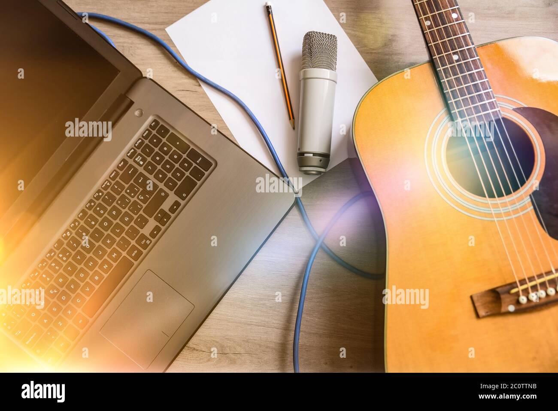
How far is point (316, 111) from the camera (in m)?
0.61
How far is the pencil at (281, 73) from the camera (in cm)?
65.4
